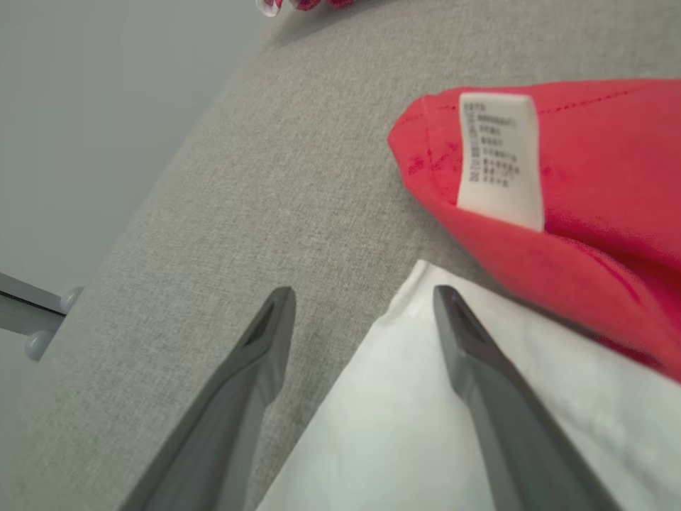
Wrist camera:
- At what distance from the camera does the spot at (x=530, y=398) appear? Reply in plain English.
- Maybe 2.4 inches.
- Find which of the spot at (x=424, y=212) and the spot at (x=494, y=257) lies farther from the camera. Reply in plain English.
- The farther one is the spot at (x=424, y=212).
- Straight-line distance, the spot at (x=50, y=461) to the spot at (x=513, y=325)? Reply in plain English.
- Roughly 7.7 inches.
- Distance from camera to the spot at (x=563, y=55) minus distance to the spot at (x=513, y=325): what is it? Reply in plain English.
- 1.9 inches more distance.
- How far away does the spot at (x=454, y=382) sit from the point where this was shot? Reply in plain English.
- Close to 3.2 inches.
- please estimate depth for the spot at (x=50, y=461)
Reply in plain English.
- 5.9 inches.
